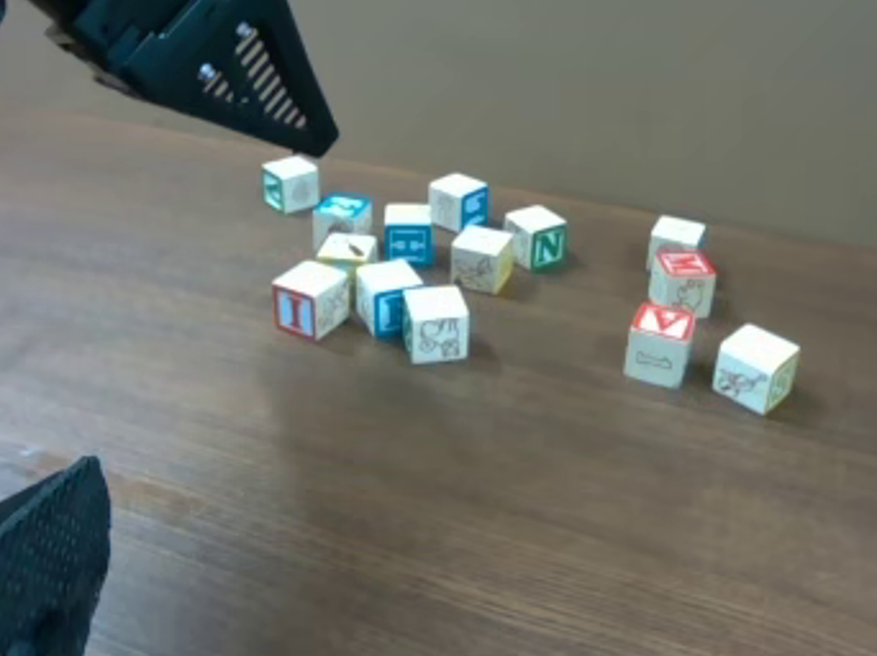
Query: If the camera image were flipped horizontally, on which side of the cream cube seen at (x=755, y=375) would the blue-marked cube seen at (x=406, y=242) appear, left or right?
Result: Right
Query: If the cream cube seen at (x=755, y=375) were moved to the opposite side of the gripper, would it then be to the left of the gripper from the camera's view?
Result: Yes
